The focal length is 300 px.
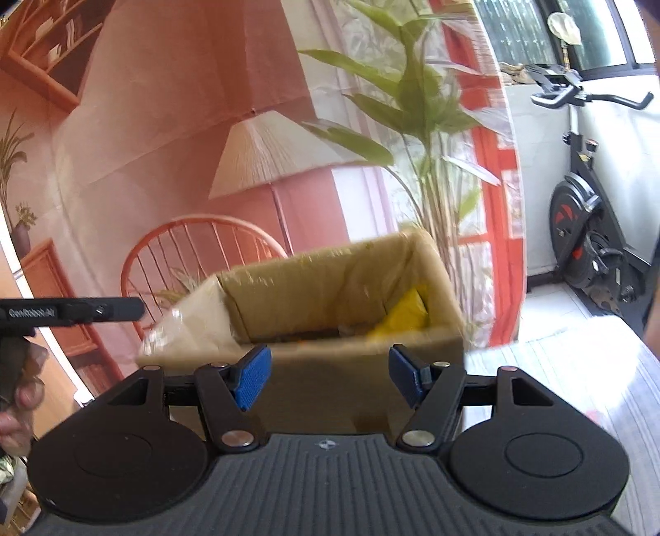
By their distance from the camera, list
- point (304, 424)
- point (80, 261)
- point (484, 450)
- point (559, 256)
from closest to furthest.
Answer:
point (484, 450)
point (304, 424)
point (80, 261)
point (559, 256)

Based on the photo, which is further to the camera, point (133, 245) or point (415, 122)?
point (133, 245)

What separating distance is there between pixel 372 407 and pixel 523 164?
5.170 feet

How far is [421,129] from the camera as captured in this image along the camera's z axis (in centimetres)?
49.8

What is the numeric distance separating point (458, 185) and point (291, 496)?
0.593 meters

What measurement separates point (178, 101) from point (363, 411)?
564 mm

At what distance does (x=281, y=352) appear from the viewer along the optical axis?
0.696ft

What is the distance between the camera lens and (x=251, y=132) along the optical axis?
48.6cm

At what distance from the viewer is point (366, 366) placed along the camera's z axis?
0.201 metres

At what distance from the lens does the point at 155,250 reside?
553 mm

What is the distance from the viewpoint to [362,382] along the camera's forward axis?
207mm

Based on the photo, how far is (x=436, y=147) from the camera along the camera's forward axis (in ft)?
1.668

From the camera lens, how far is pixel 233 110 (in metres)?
0.469

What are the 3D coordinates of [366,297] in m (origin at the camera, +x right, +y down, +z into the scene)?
(0.052, 0.032, 0.398)

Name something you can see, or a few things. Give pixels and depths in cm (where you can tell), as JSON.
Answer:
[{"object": "exercise bike", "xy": [586, 231]}, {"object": "box", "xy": [330, 285], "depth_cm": 40.3}, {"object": "yellow bag", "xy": [402, 316], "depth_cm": 29.2}]

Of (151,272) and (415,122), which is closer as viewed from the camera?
(415,122)

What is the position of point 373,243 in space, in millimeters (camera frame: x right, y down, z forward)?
(59, -37, 377)

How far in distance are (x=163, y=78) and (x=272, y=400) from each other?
22.40 inches
